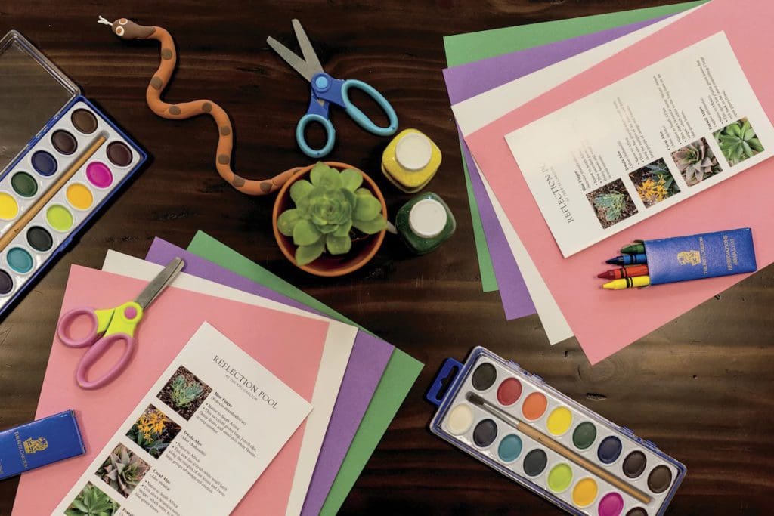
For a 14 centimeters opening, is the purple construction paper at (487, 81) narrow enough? No
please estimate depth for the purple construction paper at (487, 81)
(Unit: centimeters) 74.1 centimeters
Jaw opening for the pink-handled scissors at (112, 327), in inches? 2.1 inches
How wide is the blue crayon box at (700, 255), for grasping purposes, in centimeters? 3.7 centimeters
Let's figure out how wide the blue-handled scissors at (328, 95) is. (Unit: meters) 0.064 meters
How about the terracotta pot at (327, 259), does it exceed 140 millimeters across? No
